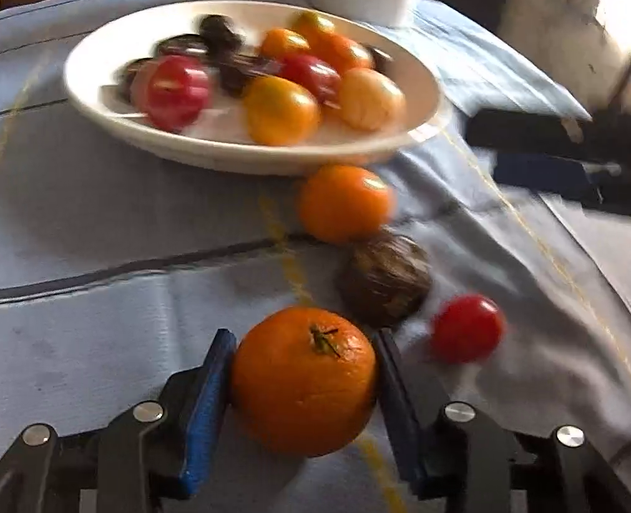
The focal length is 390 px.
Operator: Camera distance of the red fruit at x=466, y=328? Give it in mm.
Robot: 135 millimeters
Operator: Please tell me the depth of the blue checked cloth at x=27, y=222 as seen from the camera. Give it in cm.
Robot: 15.2 centimeters
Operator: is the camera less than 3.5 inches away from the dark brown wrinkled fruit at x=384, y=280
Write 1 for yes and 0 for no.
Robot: 0
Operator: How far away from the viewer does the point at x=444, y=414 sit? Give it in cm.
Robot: 7.6 centimeters
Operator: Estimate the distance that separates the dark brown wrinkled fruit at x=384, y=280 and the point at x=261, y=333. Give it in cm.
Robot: 6.1 centimeters
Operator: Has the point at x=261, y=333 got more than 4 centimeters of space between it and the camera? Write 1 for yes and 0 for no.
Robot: 1
